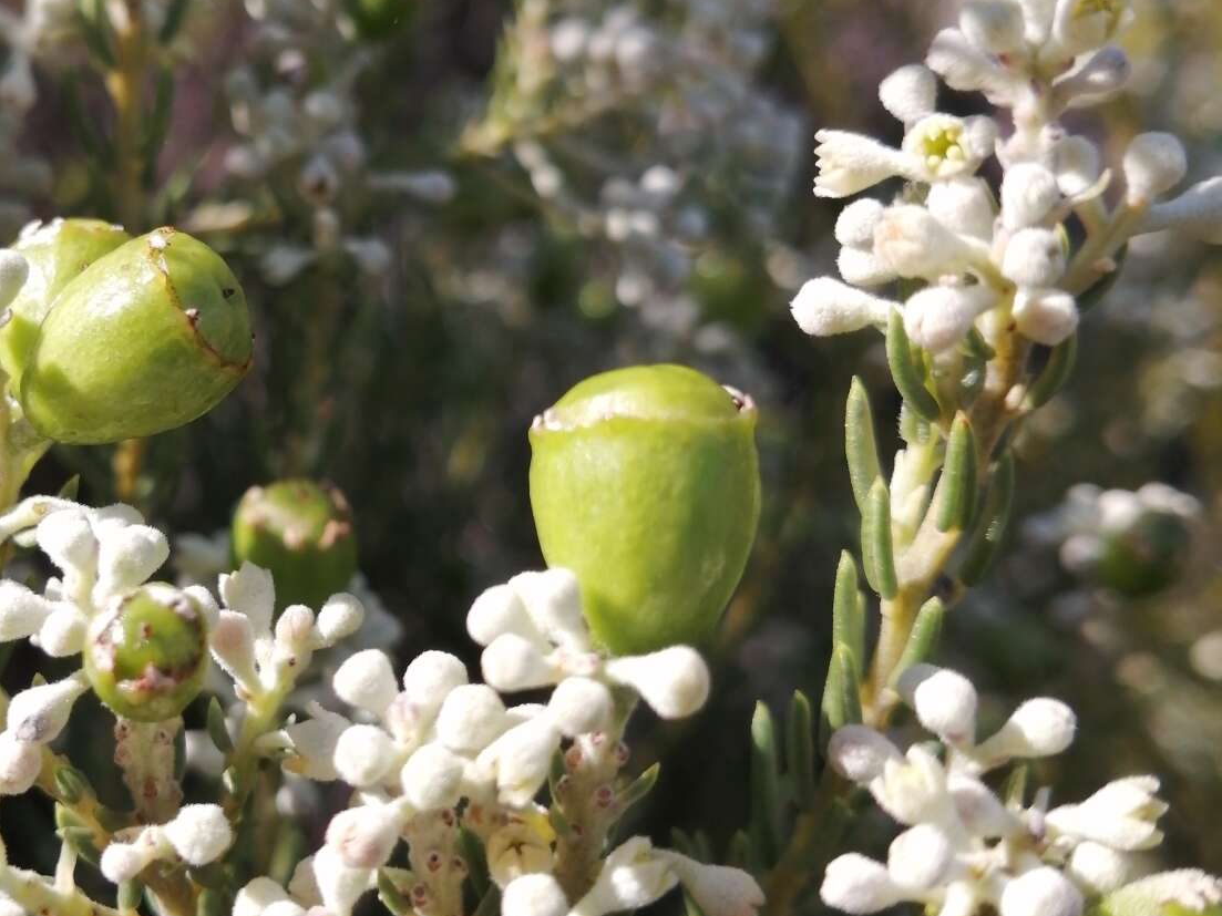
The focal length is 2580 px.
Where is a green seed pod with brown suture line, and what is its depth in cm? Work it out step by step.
Location: (648, 500)
Endpoints: (637, 369), (658, 650)
Span in the image = √((658 - 637)² + (650 - 369)²) = 282 px
Real span ≈ 1.0 cm
Distance from the camera = focal length · real span / span in the image = 2580 · 1.0 / 282 = 9.1 cm
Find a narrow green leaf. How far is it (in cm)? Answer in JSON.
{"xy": [860, 441], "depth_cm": 9.9}
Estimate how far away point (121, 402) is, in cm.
9.7
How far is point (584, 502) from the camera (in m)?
0.094
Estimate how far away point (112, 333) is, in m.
0.096
